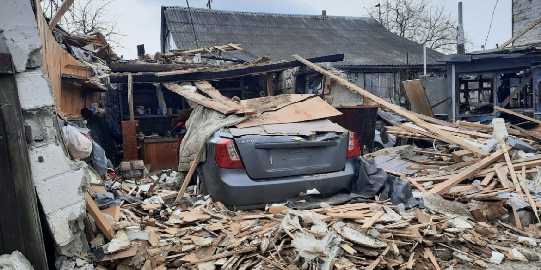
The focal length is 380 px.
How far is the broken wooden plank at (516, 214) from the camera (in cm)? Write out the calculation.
Opposite edges: (511, 200), (520, 229)
Actual size ≈ 35.1 cm
Size in pixels = √((520 - 511)² + (229 - 200)²) = 30 px
Distance = focal length · actual size / size in pixels = 380 · 35.1 / 30 = 444.6 cm
